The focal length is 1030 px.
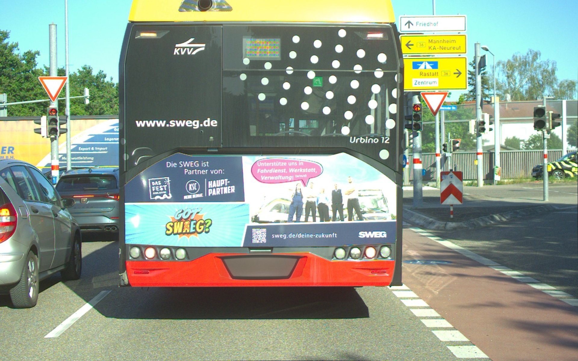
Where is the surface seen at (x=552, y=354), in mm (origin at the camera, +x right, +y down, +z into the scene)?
(2129, 1416, 8279)

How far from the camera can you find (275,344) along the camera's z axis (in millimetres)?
8708

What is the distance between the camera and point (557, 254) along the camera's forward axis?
55.8 ft

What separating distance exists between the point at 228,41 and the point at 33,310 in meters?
3.76

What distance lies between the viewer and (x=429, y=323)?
976cm

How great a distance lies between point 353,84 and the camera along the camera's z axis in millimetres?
9018

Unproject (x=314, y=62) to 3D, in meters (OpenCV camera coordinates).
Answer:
(0.24, -1.00, 9.06)

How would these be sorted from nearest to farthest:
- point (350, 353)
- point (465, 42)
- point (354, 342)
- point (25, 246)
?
point (350, 353) → point (354, 342) → point (25, 246) → point (465, 42)

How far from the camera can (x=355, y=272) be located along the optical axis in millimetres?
9083

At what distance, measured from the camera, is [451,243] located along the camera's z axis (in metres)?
19.1

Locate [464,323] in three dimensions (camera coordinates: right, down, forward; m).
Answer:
(1.68, 1.38, 9.81)

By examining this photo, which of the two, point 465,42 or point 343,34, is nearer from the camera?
point 343,34

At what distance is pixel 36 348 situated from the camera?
8.59m

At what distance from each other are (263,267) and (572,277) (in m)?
6.04

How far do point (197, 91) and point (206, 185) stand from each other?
0.82 m

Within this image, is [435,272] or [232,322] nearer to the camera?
[232,322]

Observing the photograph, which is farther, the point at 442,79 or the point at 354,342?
the point at 442,79

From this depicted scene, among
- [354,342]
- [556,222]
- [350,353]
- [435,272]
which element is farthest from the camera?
[556,222]

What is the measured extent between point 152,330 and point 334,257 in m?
1.79

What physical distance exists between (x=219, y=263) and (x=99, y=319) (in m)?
1.67

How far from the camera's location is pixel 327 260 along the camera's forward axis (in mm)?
9085

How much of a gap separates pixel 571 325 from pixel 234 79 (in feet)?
12.7

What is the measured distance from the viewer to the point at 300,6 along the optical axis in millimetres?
9048
